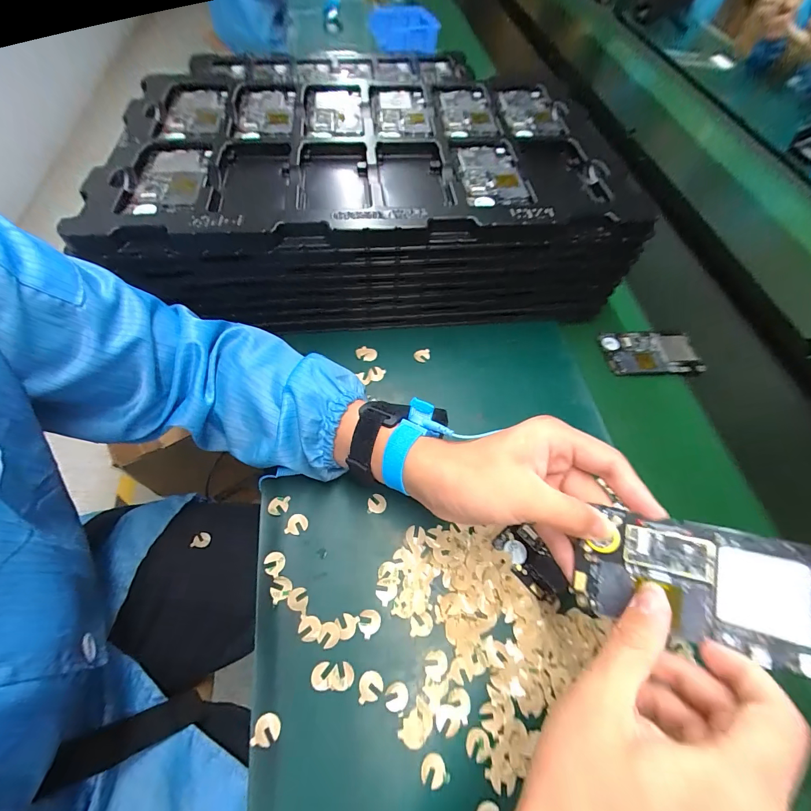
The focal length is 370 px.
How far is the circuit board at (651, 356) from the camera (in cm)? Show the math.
Opposite edges: (603, 354), (698, 355)
True span: about 12.1 cm
Span in the image = sqrt((698 - 603)^2 + (355 - 354)^2) = 95 px
Distance = focal length * true span / span in the image = 370 * 12.1 / 95 = 47.1 cm
